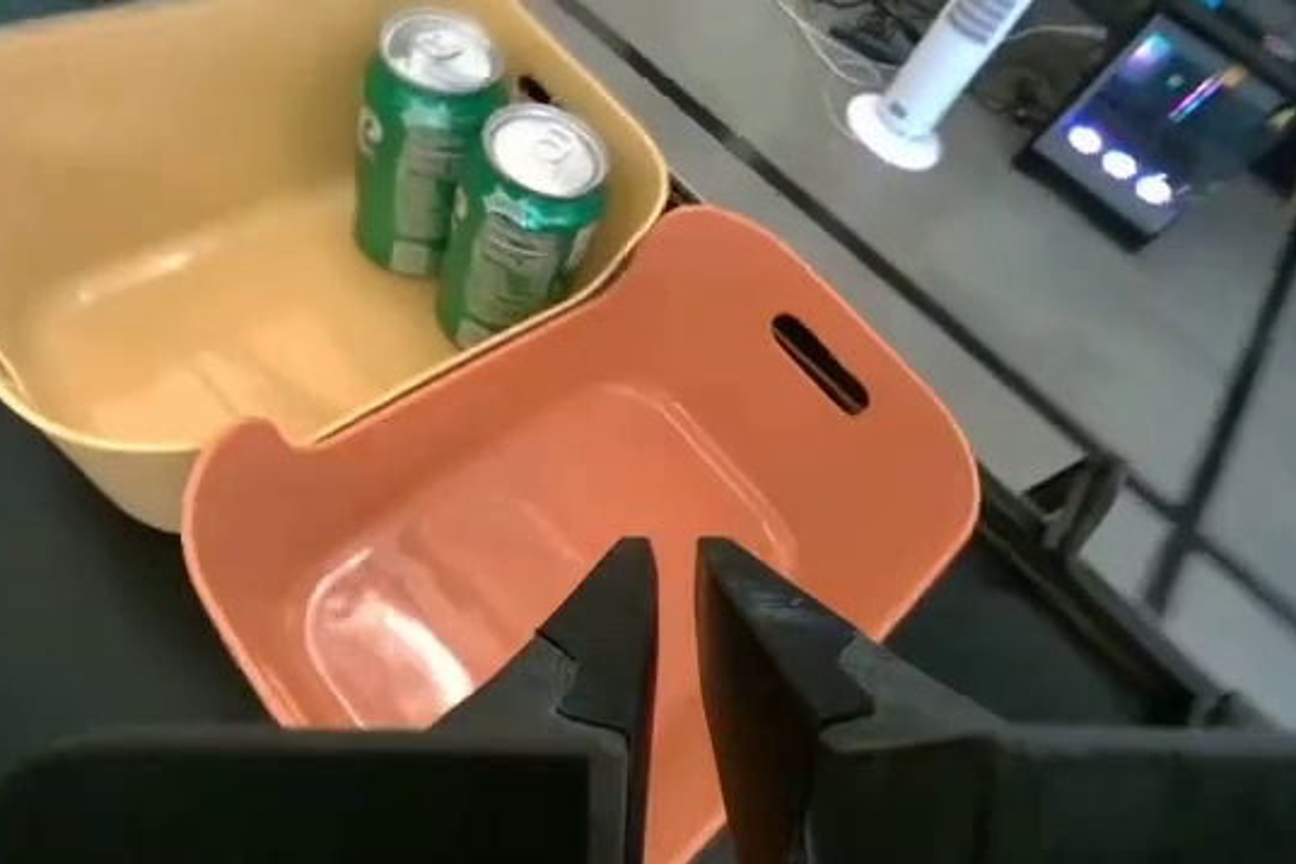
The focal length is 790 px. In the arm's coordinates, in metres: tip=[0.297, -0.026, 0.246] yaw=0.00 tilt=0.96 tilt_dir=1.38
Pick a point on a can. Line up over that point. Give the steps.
Can: at (529, 203)
Where the gripper would land: (462, 810)
Offset right in the image: about -0.007 m (measured parallel to the ground, though from here the point appears right of the landing spot)
Offset up in the image: about 0.212 m
Image right, in the arm's axes = (cos(yaw), sin(yaw)) = (cos(0.00), sin(0.00)) = (1.000, 0.000)
Image up, in the arm's axes = (-sin(yaw), cos(yaw)) = (0.000, 1.000)
Move = offset right * image right + offset up * image up = -0.007 * (1.000, 0.000) + 0.212 * (0.000, 1.000) = (-0.007, 0.212) m
Goal = tip + move = (0.297, -0.026) + (-0.007, 0.212) = (0.290, 0.186) m
Length of the move = sqrt((-0.007)^2 + 0.212^2) = 0.212 m
Lined up already (within 0.02 m)? 0.212 >= 0.02, so no
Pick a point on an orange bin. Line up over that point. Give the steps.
Orange bin: at (701, 409)
Where the gripper would land: (462, 810)
Offset right in the image: about 0.106 m
Offset up in the image: about 0.198 m
Image right, in the arm's axes = (cos(yaw), sin(yaw)) = (cos(0.00), sin(0.00)) = (1.000, 0.000)
Image up, in the arm's axes = (-sin(yaw), cos(yaw)) = (0.000, 1.000)
Move = offset right * image right + offset up * image up = 0.106 * (1.000, 0.000) + 0.198 * (0.000, 1.000) = (0.106, 0.198) m
Goal = tip + move = (0.297, -0.026) + (0.106, 0.198) = (0.403, 0.172) m
Length of the move = sqrt(0.106^2 + 0.198^2) = 0.225 m
Lined up already (within 0.02 m)? 0.225 >= 0.02, so no
